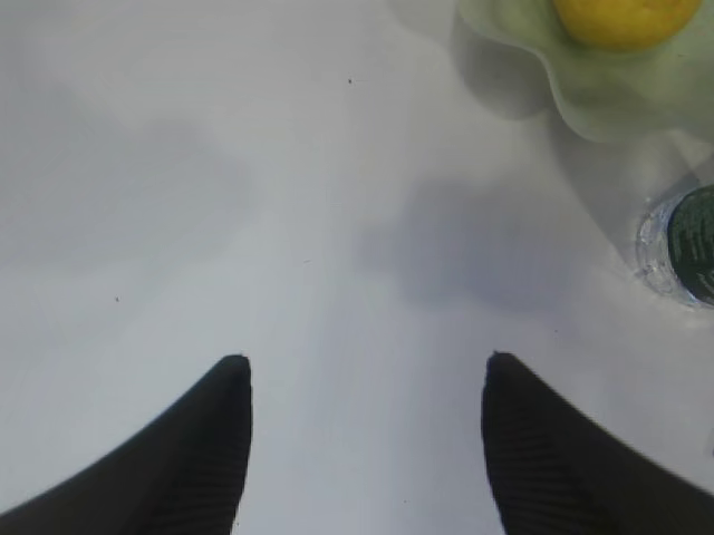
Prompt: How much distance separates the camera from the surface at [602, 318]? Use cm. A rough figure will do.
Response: approximately 27 centimetres

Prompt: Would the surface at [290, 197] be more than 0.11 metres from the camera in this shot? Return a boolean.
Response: true

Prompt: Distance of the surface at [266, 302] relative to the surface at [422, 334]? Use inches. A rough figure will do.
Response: approximately 3 inches

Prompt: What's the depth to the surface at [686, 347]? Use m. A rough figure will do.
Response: approximately 0.27 metres

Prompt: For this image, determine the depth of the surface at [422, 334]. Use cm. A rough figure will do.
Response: approximately 26 centimetres

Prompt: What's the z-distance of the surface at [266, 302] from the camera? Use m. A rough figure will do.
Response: approximately 0.25 metres

